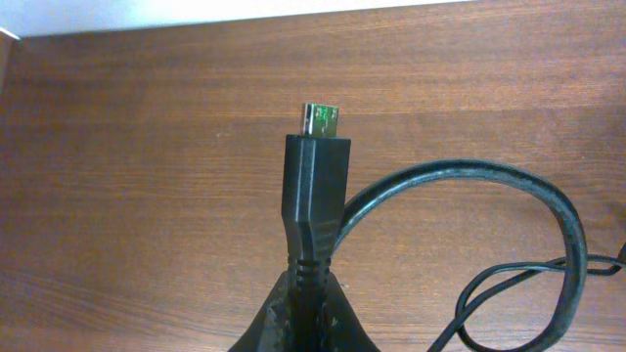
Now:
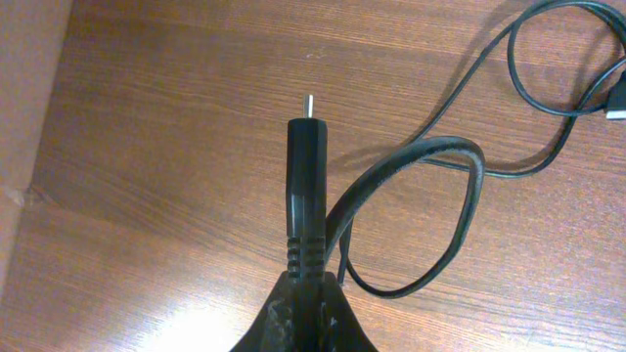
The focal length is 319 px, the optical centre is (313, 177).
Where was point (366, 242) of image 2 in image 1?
hidden
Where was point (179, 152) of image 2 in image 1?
[109, 242]
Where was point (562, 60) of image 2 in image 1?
[429, 106]
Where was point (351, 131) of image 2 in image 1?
[266, 196]
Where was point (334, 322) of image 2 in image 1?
on the gripper
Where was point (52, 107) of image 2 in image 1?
out of view
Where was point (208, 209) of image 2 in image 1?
[143, 294]
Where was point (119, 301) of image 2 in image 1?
out of view
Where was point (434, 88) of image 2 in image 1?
hidden
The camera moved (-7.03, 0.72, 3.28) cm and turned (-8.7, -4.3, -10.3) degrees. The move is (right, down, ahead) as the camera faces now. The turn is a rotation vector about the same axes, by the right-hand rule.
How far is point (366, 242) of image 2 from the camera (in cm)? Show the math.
In image 1: hidden, so can't triangulate
Estimated depth ≈ 34.9 cm
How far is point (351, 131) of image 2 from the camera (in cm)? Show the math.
In image 1: (266, 196)
Lens distortion: small
With the camera's turn undone = (266, 196) rotated by (8.7, 4.3, 10.3) degrees = (292, 141)
Disparity in x = 292 − 351 = -59 px
Pixels from centre = 292 − 313 = -21 px
Depth = (focal length × move right − pixels from centre × move ahead) ÷ disparity = (319 × (-7.03) − (-21) × 3.28) ÷ (-59) = (-2242.57 − (-68.88)) ÷ (-59) = -2173.69 ÷ (-59) = 36.8 cm
